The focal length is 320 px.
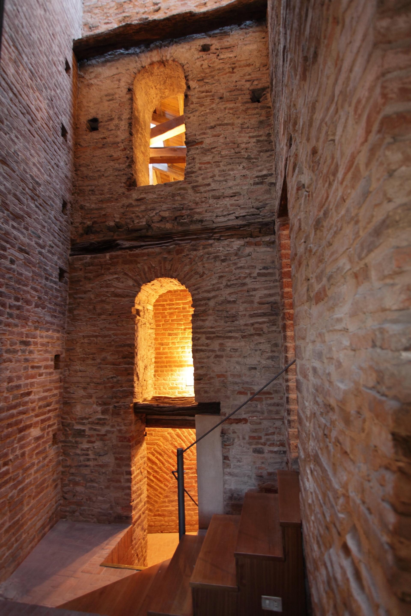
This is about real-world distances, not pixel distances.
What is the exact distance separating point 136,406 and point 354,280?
399 centimetres

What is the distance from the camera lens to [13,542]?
340 cm

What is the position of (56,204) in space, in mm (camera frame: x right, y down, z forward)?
(-2142, -1491, 4621)

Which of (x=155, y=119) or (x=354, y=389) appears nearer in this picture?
(x=354, y=389)

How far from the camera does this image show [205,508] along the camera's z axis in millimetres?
3986

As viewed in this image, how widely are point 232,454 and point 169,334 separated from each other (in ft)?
11.8

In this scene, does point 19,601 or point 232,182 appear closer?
point 19,601

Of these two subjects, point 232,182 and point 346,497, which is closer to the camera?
point 346,497

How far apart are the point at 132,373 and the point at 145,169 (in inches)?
137

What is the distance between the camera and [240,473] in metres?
3.96

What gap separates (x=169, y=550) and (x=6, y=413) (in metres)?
4.48

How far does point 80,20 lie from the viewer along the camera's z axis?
18.1 feet

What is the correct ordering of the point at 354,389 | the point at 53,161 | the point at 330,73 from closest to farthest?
the point at 354,389
the point at 330,73
the point at 53,161

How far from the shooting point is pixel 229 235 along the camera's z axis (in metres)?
4.45

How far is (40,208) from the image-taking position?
13.8 feet

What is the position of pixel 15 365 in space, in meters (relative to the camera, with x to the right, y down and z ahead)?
(-2.16, 0.66, 3.63)

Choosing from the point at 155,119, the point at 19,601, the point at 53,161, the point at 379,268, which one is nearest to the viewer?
the point at 379,268

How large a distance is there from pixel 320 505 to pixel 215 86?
5.45 m

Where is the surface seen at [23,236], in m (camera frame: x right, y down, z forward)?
(-2.19, -0.86, 3.86)

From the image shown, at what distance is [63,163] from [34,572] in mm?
5215

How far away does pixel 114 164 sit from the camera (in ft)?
16.5

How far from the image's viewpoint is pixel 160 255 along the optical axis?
462cm

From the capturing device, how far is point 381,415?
33.8 inches
